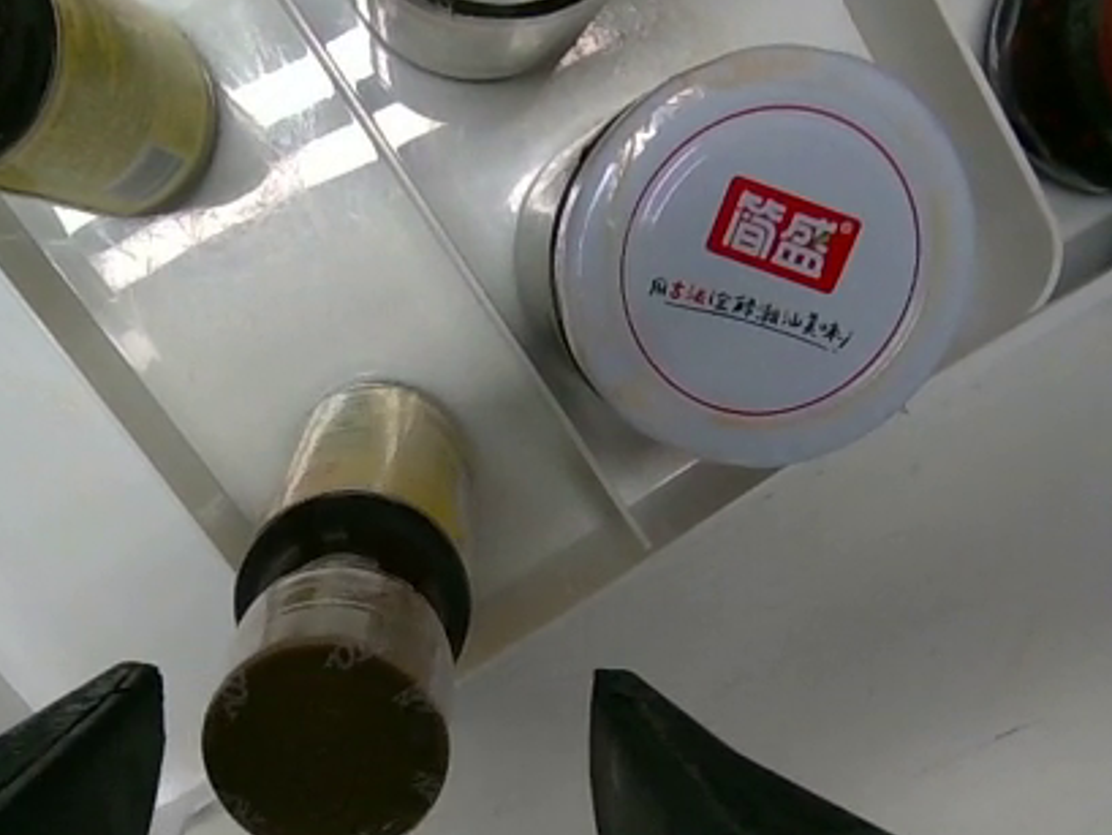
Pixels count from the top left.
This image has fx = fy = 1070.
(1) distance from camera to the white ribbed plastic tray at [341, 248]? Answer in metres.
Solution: About 0.248 m from the camera.
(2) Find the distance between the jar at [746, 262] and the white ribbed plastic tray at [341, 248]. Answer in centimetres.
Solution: Looks like 11.6 cm.
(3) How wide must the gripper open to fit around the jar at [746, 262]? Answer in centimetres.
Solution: Probably around 6.1 cm.
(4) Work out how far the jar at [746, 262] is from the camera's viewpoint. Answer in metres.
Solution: 0.157 m.
